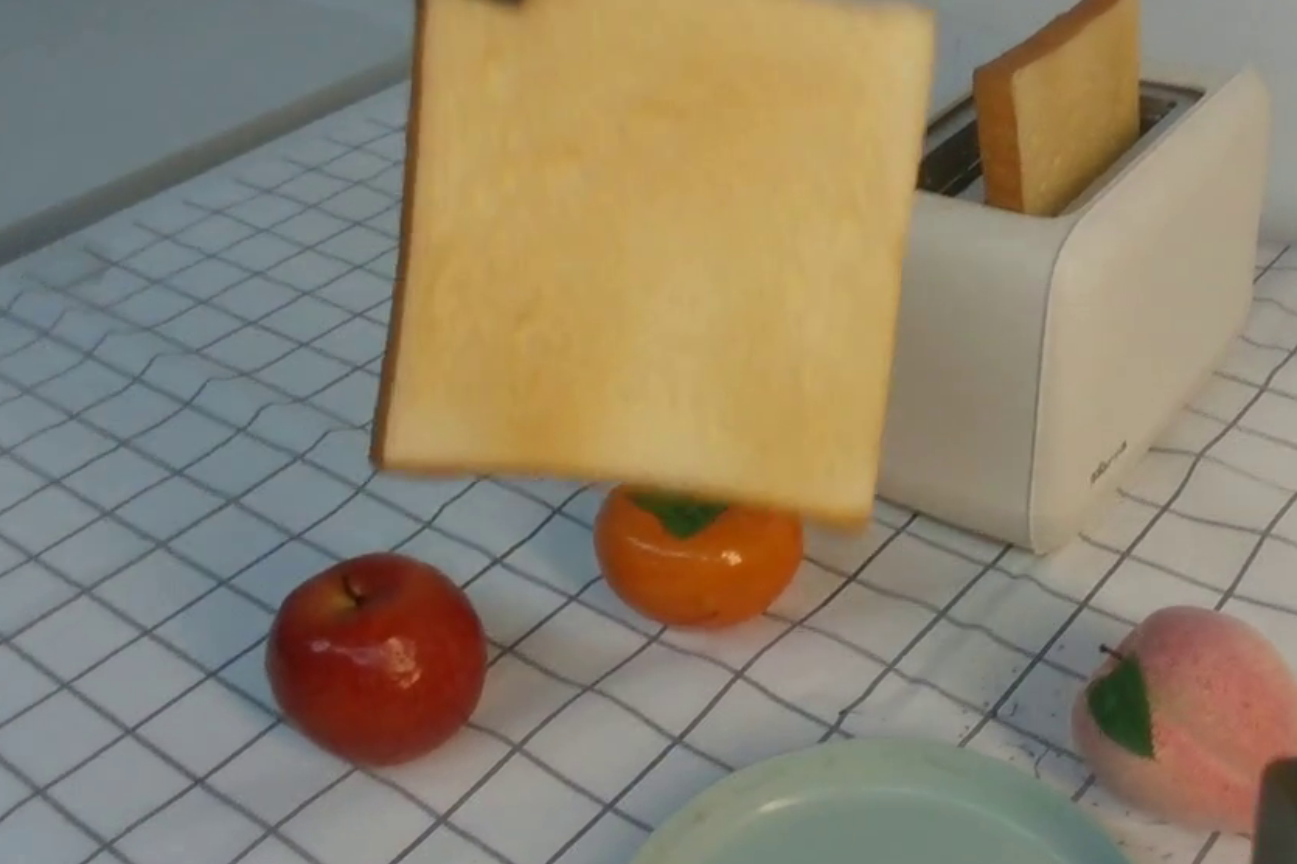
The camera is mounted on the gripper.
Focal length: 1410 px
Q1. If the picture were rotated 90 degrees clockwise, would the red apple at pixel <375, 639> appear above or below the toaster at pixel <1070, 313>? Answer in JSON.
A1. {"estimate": "above"}

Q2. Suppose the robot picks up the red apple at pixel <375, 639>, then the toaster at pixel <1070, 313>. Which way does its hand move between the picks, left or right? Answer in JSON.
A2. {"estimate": "right"}

